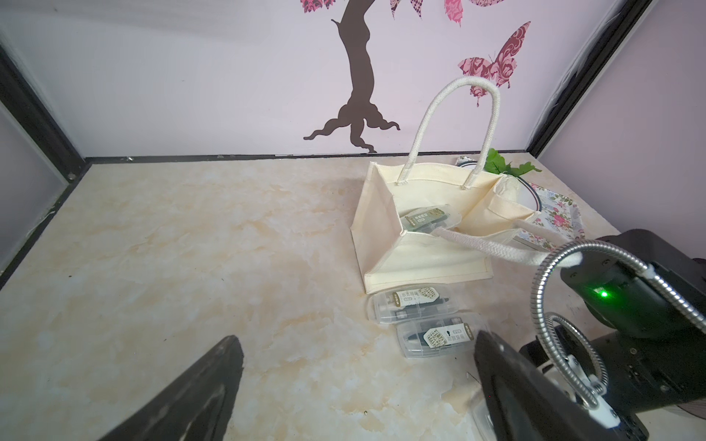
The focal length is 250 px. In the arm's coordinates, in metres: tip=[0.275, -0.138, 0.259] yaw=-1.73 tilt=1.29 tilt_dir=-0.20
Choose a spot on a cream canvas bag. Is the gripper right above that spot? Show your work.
Cream canvas bag: pixel (420, 263)
Spot straight below the gripper: (325, 440)
Offset right in the picture: about 0.123 m
Offset up in the picture: about 0.182 m
Picture right, in the arm's axes = (cos(yaw), sin(yaw)) = (cos(-1.73), sin(-1.73)) = (-0.159, -0.987)
Picture up, in the arm's axes = (-sin(yaw), cos(yaw)) = (0.987, -0.159)
Move = offset right * picture right + offset up * picture up = 0.123 * (-0.159, -0.987) + 0.182 * (0.987, -0.159) = (0.160, -0.150) m
Target = tip + move = (0.275, -0.138) + (0.160, -0.150) = (0.435, -0.288) m
Distance to move = sqrt(0.160^2 + (-0.150)^2) = 0.219 m
Lined up (within 0.02 m)? 0.219 >= 0.02, so no
